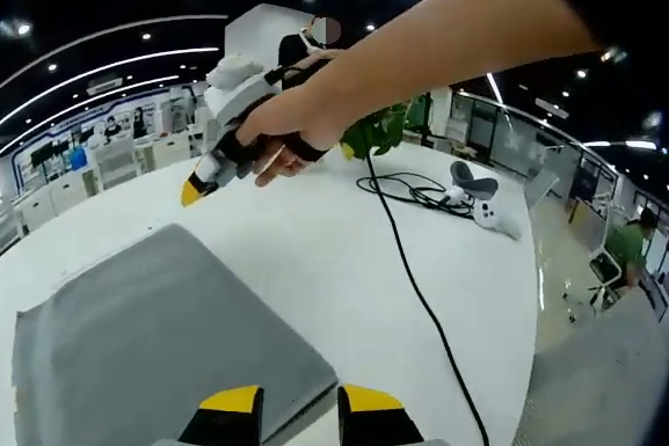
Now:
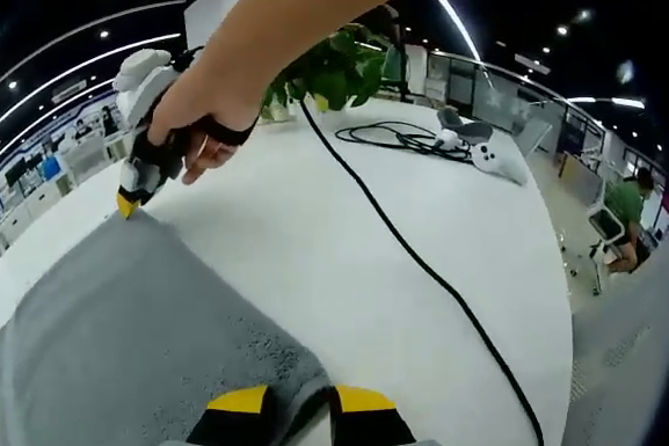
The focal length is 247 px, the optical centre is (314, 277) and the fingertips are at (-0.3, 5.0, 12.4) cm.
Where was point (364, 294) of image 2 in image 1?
[372, 325]
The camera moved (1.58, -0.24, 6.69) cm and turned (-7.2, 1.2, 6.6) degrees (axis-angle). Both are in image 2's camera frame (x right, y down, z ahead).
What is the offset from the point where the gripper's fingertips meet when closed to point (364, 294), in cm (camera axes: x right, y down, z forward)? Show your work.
In image 1: (372, 325)
Lens distortion: small
With the camera's turn undone = (372, 325) rotated by (7.2, -1.2, -6.6) degrees = (369, 287)
Shift in y = 287 - 294 = -7 px, too small to triangulate
Depth ≈ 17.4 cm
Right of the camera = (x - centre x) × depth / focal length = (364 - 314) × 17.4 / 247 = 3.5 cm
Down from the camera = (y - centre y) × depth / focal length = (294 - 277) × 17.4 / 247 = 1.2 cm
Offset = (right, down, depth) - fingertips = (3.5, 1.2, 17.4) - (-0.3, 5.0, 12.4) = (3.8, -3.8, 5.0) cm
Between the fingers? no
